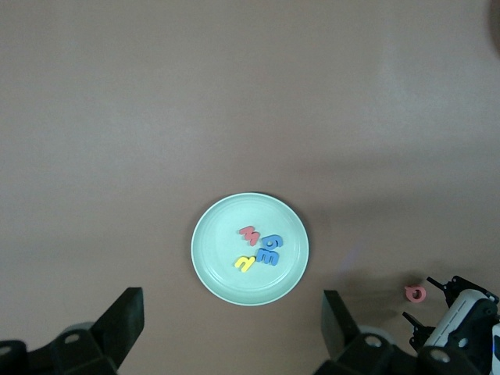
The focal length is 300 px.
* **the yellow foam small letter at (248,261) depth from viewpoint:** 21.0 inches
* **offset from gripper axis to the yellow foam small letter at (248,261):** right 0.1 inches; down 3.7 inches
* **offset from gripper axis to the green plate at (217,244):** left 2.0 inches; down 2.5 inches
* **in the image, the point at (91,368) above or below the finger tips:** below
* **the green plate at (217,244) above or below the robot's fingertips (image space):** above
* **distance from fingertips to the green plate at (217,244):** 14.7 inches
